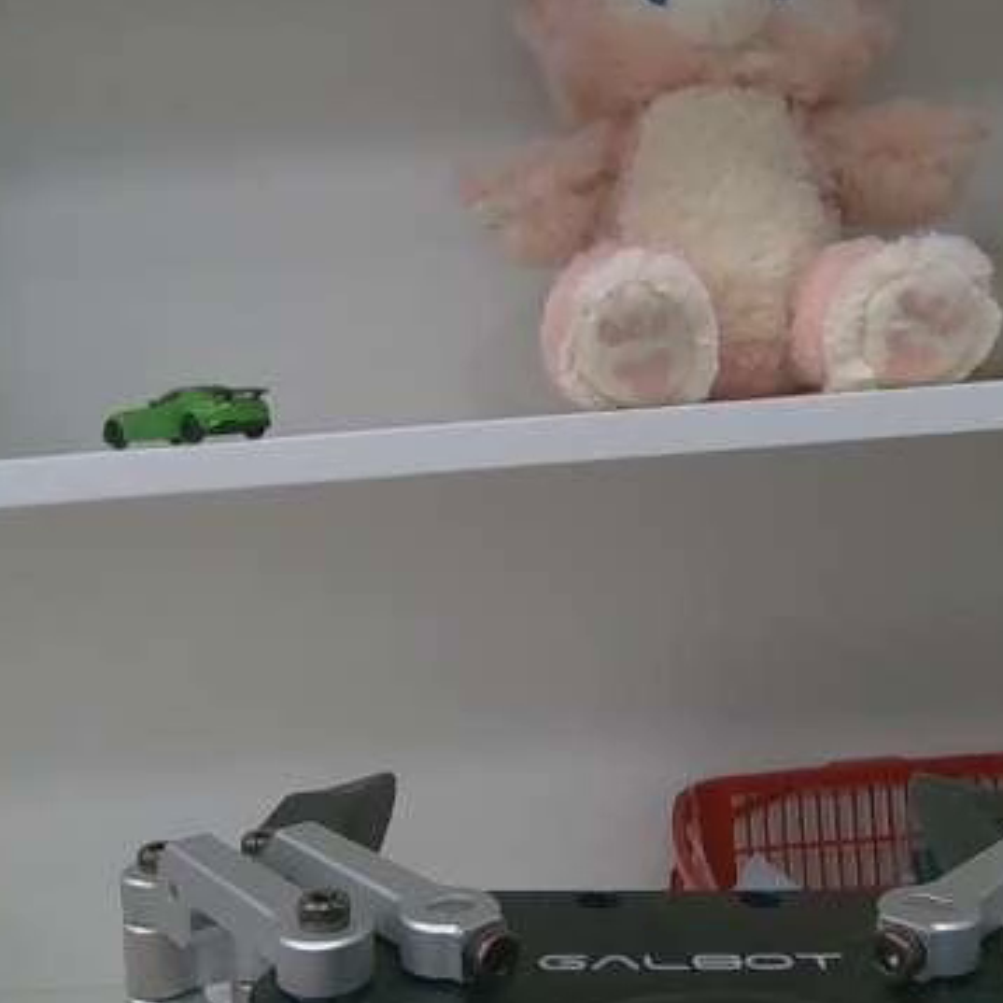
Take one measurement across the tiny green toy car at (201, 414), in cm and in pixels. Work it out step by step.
True size ≈ 7.4 cm
Opposite edges: (109, 422), (268, 409)
Apparent size = sqrt((268 - 109)^2 + (422 - 409)^2) = 160 px
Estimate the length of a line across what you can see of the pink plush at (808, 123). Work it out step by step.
True size ≈ 20.1 cm
Opposite edges: (541, 144), (963, 112)
Apparent size = sqrt((963 - 541)^2 + (144 - 112)^2) = 423 px
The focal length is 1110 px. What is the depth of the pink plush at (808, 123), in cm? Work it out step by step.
Distance = focal length * true size / apparent size = 1110 * 20.1 / 423 = 52.7 cm
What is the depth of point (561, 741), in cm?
68.5
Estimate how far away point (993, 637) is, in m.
0.677
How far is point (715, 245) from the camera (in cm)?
50.1
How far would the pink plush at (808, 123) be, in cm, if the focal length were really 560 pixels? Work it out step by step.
Distance = focal length * true size / apparent size = 560 * 20.1 / 423 = 26.6 cm
